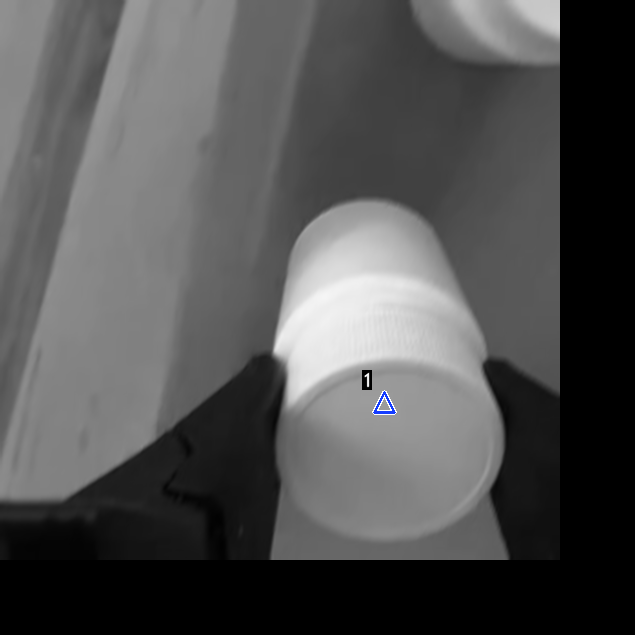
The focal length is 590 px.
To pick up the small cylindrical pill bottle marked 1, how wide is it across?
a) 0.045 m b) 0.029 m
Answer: b)
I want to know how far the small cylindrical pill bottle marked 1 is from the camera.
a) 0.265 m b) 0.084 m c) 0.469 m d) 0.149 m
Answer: b)
